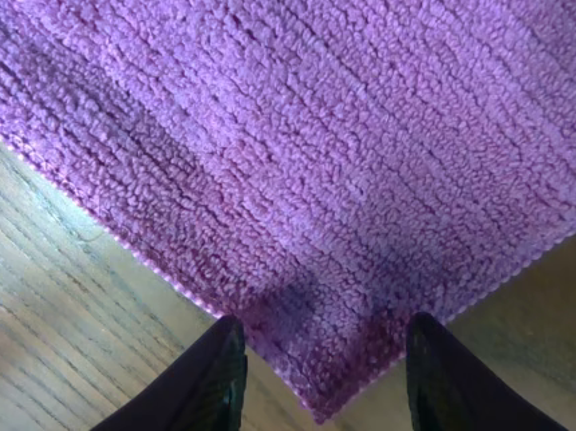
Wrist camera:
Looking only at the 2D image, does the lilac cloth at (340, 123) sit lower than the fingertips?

No.

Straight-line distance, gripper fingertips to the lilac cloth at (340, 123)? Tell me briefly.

The lilac cloth at (340, 123) is located 4.9 centimeters from the end effector's fingertips.

